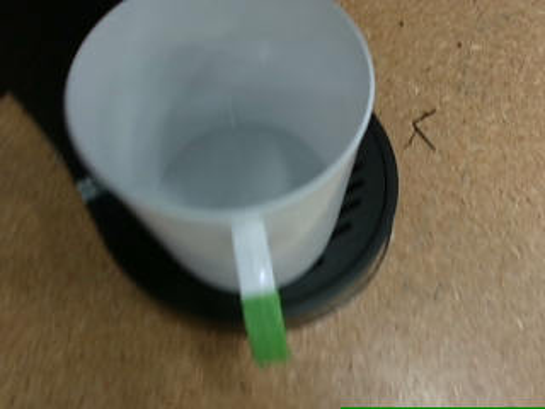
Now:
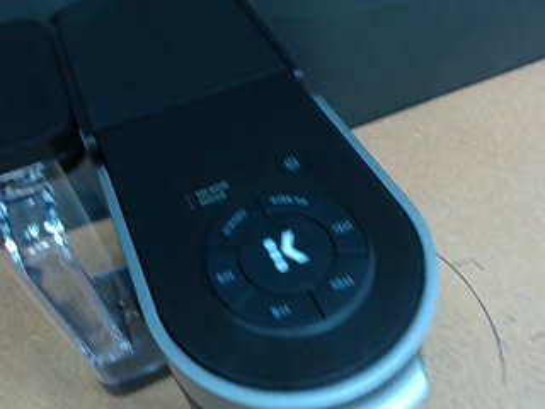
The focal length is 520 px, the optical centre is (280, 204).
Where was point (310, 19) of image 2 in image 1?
out of view
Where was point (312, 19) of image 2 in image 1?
out of view
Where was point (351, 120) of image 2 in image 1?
out of view
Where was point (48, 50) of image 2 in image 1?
out of view
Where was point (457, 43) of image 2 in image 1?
out of view
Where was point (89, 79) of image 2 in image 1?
out of view
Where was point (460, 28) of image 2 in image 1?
out of view
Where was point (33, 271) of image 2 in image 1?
out of view
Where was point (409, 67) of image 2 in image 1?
out of view
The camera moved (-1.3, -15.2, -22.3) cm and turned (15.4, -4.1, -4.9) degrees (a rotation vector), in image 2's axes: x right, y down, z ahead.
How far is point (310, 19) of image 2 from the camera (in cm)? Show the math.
In image 1: out of view, so can't triangulate
Depth by eye ~ 53.3 cm
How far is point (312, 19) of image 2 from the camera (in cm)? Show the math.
In image 1: out of view, so can't triangulate
Depth by eye ~ 53.3 cm
